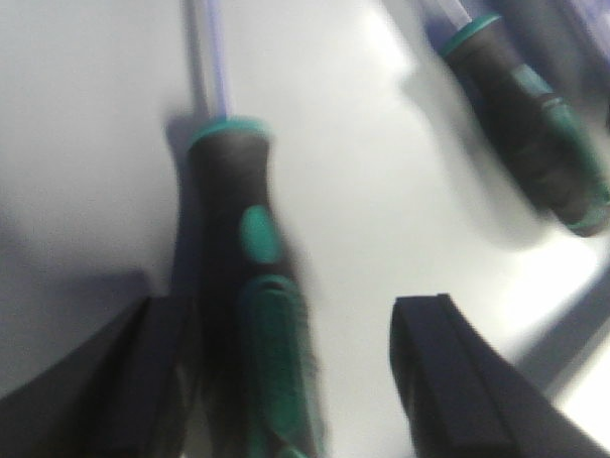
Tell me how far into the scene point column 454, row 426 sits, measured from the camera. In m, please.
about 0.071 metres

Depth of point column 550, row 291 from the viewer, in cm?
about 23.0 centimetres

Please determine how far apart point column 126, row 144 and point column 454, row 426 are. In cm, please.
about 13.1 centimetres

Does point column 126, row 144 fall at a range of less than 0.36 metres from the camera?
yes

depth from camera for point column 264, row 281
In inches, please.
about 5.2 inches

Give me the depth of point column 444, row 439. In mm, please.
about 71 millimetres

